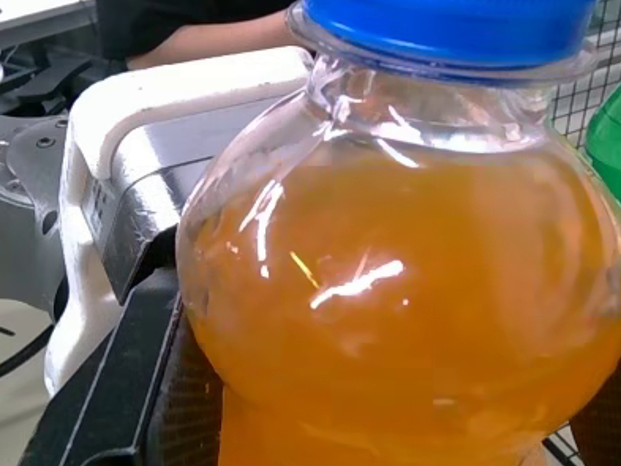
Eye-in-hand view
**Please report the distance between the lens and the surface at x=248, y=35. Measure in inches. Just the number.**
33.0

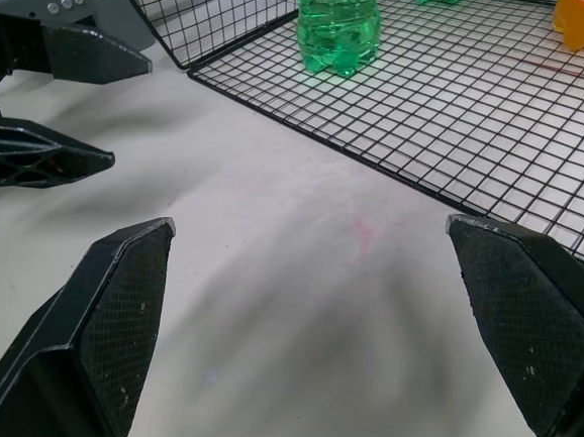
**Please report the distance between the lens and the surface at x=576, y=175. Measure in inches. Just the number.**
8.1

